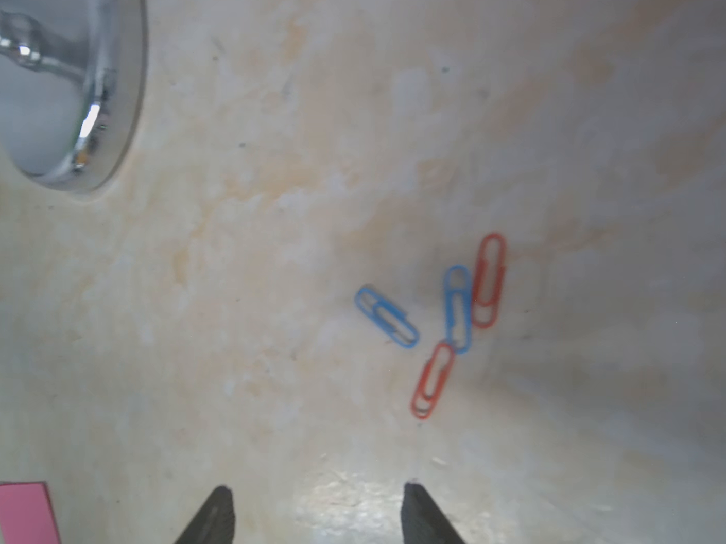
In this camera frame, is the clip at pixel x=372, y=303 above or below where the gripper is pointing, i.e. should it move up or down?
[A] down
[B] up
[B]
Where is the reddish paperclip at pixel x=430, y=399 left-right relative to the gripper fingers, and how far?
[A] 3.8 cm to the right
[B] 3.8 cm to the left
[A]
How far forward must the end effector still travel before its fingertips draw level with the reddish paperclip at pixel x=430, y=399?
[A] 0.8 cm
[B] 3.2 cm
[C] 2.0 cm
[D] 1.2 cm
[B]
Question for the scene: gripper goes 4 cm ahead in its facing direction — is the clip at pixel x=372, y=303 still beyond it?
[A] Yes
[B] No
[A]
I'm aiming for the clip at pixel x=372, y=303: left or right from here?
[A] left
[B] right
[B]
